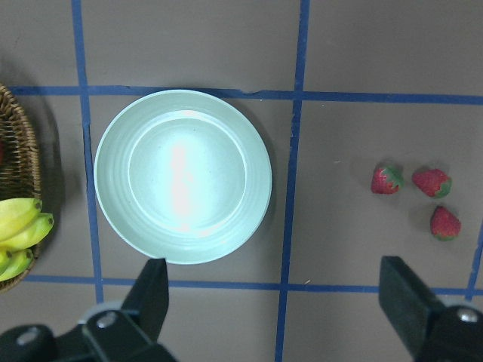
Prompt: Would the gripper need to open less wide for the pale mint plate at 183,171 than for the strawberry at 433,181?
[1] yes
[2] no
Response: 2

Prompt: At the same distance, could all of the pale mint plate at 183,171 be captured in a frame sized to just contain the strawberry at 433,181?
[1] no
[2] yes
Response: 1

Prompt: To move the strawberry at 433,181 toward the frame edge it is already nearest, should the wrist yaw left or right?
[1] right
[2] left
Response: 2

